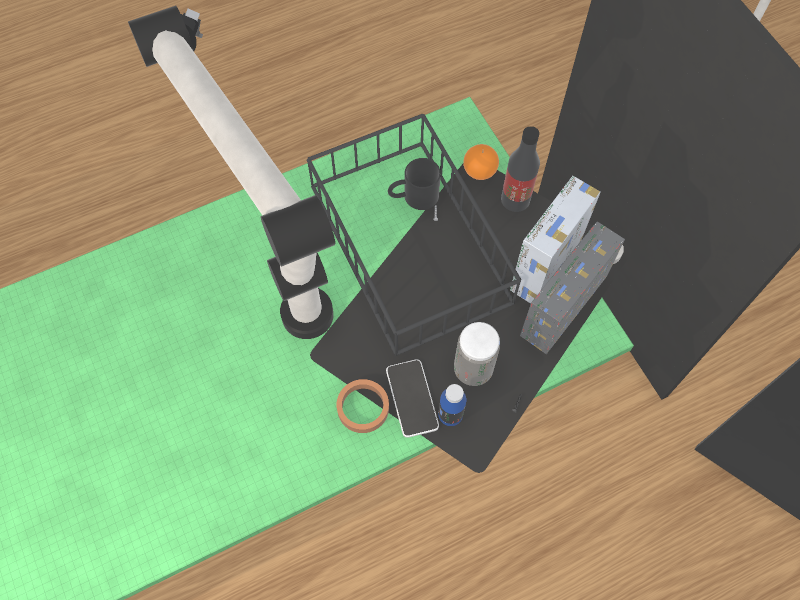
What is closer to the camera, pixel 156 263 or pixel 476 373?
pixel 476 373

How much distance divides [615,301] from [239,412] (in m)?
1.169

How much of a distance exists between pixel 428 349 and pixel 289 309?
0.275 meters

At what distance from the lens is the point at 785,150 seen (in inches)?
57.60

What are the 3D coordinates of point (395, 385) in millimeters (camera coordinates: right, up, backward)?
(-8, -159, -1610)

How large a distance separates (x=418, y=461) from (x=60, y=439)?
97.0 centimetres

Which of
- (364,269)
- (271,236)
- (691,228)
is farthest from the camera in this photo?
(691,228)

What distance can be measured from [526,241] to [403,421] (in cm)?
39.5

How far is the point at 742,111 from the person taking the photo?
1524 millimetres

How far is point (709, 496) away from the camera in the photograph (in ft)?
7.290

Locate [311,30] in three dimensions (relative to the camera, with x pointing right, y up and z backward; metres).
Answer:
(-0.293, 0.893, -2.865)

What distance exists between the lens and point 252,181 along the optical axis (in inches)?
49.12

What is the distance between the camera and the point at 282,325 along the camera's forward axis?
1.670 metres

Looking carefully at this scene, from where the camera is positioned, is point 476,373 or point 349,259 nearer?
point 476,373

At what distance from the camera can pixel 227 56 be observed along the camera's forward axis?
2.819 meters

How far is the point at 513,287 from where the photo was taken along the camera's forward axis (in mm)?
1682

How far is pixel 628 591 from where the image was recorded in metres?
2.124

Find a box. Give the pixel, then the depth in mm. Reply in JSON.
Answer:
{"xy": [571, 287], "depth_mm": 1533}
